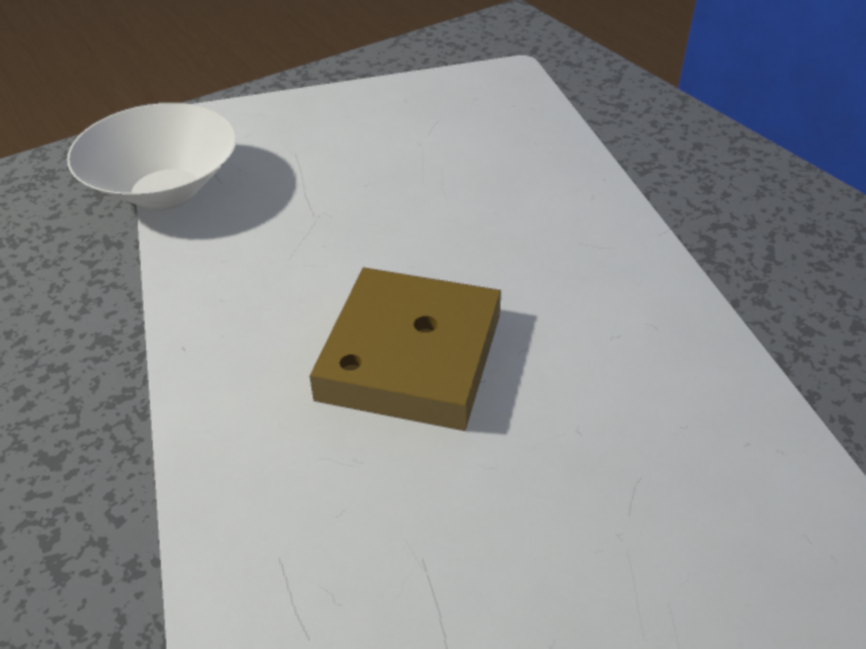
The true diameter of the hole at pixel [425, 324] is 1.1 centimeters.
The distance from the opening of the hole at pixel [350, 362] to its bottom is 0.7 centimeters.
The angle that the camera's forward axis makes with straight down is 46 deg.
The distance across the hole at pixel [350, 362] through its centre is 1.0 centimeters.
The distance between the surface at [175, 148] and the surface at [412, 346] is 22.1 centimeters.
